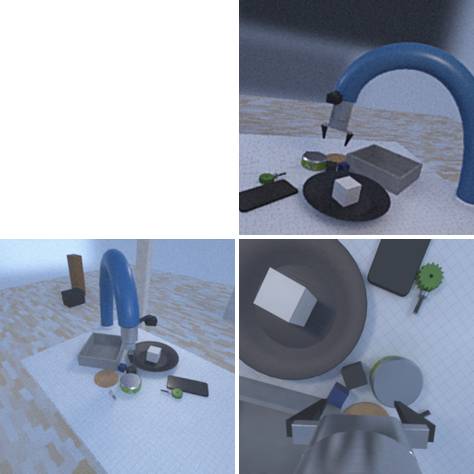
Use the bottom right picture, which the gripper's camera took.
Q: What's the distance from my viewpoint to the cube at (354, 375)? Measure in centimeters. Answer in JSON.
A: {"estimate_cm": 21.0}
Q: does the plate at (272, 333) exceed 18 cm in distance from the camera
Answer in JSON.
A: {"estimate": true}
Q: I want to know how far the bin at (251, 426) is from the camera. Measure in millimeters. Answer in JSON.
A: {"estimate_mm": 254}
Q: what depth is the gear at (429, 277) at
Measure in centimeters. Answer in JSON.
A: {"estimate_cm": 21.1}
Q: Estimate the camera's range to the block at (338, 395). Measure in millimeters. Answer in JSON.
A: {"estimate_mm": 220}
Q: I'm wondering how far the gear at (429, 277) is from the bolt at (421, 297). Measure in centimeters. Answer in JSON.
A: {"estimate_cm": 3.2}
